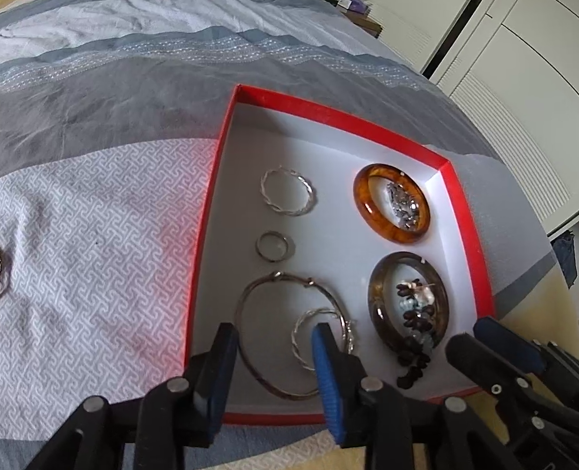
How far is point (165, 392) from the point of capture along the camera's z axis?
0.066 meters

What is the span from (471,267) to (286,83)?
249 mm

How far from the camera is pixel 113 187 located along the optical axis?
0.520 ft

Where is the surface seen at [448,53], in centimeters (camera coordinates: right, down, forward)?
(74.7, -85.9, 98.3)

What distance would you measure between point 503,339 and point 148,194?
242mm

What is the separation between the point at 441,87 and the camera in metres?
1.083

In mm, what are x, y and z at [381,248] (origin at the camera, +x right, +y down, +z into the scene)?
(67, 9, 202)

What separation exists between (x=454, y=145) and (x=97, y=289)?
429 millimetres

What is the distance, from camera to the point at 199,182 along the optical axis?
0.178 m

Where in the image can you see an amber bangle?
(364, 204)

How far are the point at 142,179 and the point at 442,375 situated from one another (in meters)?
0.248

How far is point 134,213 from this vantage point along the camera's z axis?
15.3 cm

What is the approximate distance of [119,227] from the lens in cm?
14.7

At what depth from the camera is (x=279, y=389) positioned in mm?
133

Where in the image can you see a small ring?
(275, 246)

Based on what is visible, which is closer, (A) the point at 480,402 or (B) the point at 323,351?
(B) the point at 323,351

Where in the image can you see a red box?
[204,241]

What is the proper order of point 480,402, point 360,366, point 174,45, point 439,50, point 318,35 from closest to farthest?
1. point 360,366
2. point 480,402
3. point 174,45
4. point 318,35
5. point 439,50

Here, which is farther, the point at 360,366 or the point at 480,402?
the point at 480,402

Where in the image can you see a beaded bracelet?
(412,357)

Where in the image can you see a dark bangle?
(375, 304)

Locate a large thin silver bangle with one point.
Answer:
(279,276)

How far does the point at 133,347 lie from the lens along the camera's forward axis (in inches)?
4.72
